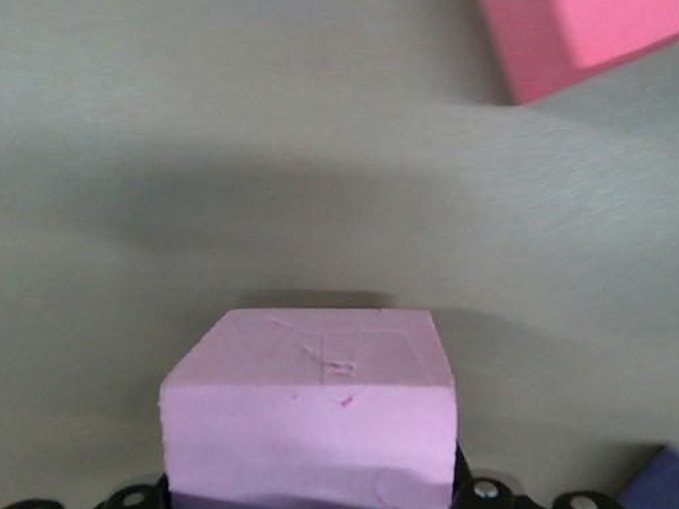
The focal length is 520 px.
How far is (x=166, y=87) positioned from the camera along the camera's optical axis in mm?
191

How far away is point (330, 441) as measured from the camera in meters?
0.109

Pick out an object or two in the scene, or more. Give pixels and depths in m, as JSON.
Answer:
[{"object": "pale pink foam cube", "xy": [310, 421], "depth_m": 0.109}]

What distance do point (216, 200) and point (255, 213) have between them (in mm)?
15

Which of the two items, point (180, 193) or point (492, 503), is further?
point (180, 193)

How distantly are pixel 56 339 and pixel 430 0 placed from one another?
19.1 centimetres

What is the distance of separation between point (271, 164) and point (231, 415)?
105 mm

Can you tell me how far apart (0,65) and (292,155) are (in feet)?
0.379

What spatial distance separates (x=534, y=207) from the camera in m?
0.183

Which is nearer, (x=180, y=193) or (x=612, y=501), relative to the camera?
(x=612, y=501)

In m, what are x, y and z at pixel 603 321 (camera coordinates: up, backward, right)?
(-0.025, -0.186, 0.097)

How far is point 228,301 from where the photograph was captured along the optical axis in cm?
19.9

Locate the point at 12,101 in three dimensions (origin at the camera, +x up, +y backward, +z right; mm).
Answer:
(58, -198, -123)

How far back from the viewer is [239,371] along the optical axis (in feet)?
0.382

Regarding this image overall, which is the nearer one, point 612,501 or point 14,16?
point 612,501

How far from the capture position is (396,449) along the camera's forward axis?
10.8 centimetres

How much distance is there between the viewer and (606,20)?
11.8cm

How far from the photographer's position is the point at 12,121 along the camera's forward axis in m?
0.198
